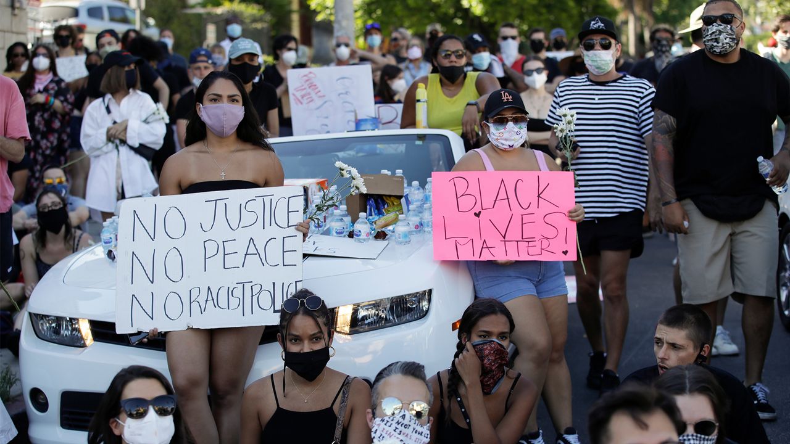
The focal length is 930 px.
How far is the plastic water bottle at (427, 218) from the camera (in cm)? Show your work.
Edge pixels: (427, 203), (427, 233)
Real span ~ 17.7 cm
Span in the image = 233 - 203 = 30 px
Depth = focal length * real span / span in the image = 930 * 17.7 / 30 = 548.7 cm
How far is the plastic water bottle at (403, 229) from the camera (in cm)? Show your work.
Edge pixels: (402, 214), (402, 244)
Real span ~ 16.7 cm
Span in the image = 244 - 214 = 30 px
Depth = focal length * real span / span in the image = 930 * 16.7 / 30 = 517.7 cm
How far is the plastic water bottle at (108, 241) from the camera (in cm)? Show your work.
Edge pixels: (112, 217), (110, 260)
Real span ~ 24.3 cm
Span in the image = sqrt((112 - 110)**2 + (260 - 217)**2) = 43 px
Depth = focal length * real span / span in the image = 930 * 24.3 / 43 = 525.6 cm
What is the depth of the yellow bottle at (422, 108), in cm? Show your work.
Edge pixels: (421, 82), (421, 128)
Real span ~ 34.2 cm
Span in the image = 128 - 82 = 46 px
Depth = focal length * real span / span in the image = 930 * 34.2 / 46 = 691.4 cm
